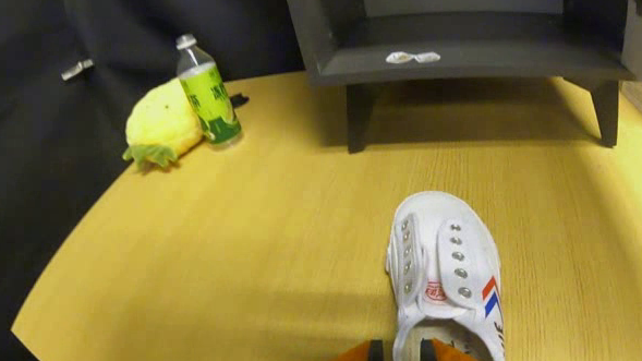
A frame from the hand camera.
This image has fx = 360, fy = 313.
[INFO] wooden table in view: Yes
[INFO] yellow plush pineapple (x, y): x=161, y=121
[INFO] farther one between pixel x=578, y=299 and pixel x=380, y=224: Pixel x=380, y=224
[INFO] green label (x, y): x=207, y=93
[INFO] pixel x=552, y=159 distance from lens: 332 mm
